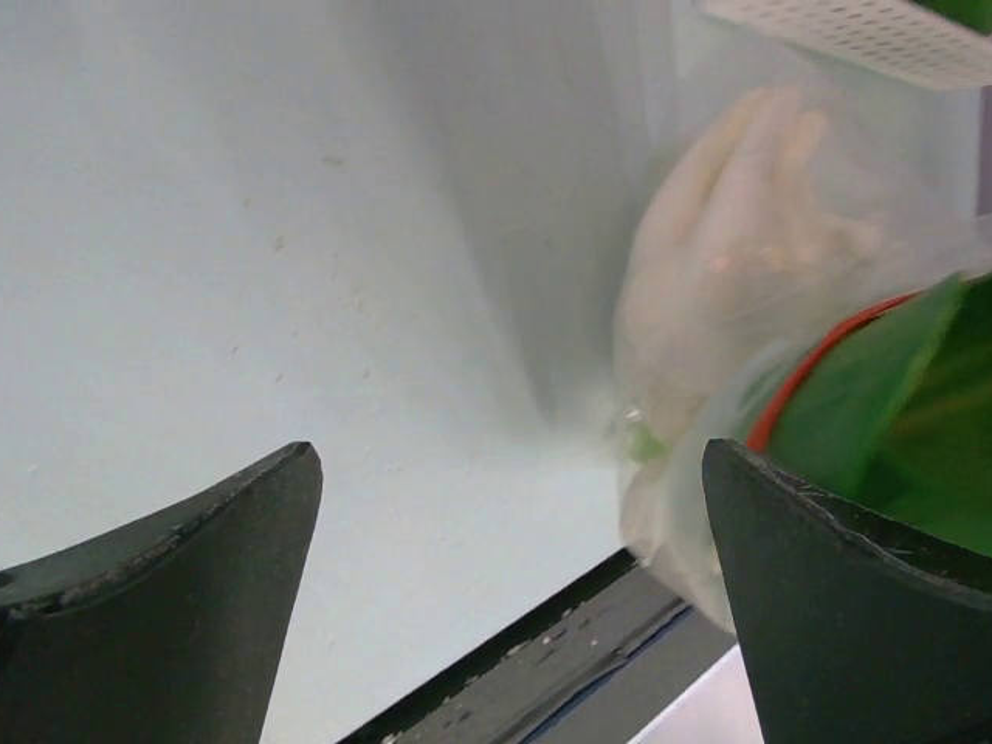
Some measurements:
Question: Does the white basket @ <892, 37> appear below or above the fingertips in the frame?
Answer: above

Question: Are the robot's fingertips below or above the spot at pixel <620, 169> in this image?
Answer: below

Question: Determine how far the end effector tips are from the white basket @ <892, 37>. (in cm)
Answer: 35.2

